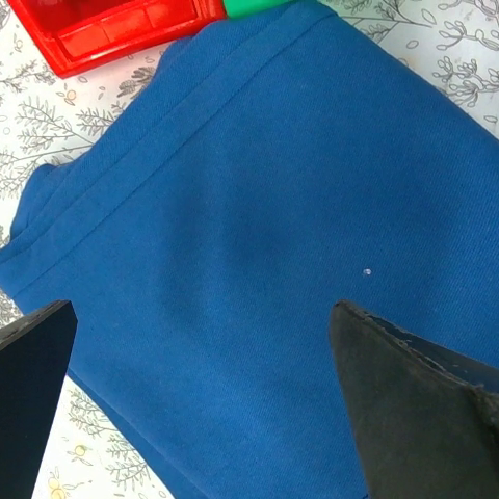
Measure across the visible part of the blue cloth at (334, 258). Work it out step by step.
Physical size ≈ 28.0 cm
Endpoints: (133, 443), (479, 125)
Size in pixels = √((479 − 133)² + (443 − 125)²) = 470 px
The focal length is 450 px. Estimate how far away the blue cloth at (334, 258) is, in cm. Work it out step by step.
Depth = focal length × physical size ÷ size in pixels = 450 × 28.0 ÷ 470 = 26.8 cm
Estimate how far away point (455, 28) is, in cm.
25.4
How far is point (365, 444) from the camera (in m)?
0.118
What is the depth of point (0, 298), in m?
0.351
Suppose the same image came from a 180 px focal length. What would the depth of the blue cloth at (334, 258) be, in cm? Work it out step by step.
Depth = focal length × physical size ÷ size in pixels = 180 × 28.0 ÷ 470 = 10.7 cm
